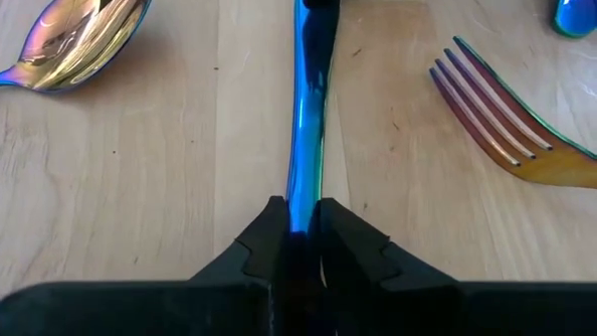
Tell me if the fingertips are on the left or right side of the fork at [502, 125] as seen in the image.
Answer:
left
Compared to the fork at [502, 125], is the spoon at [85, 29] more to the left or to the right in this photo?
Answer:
left
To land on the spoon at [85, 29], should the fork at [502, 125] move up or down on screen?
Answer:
up
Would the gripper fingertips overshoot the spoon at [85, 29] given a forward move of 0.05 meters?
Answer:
yes
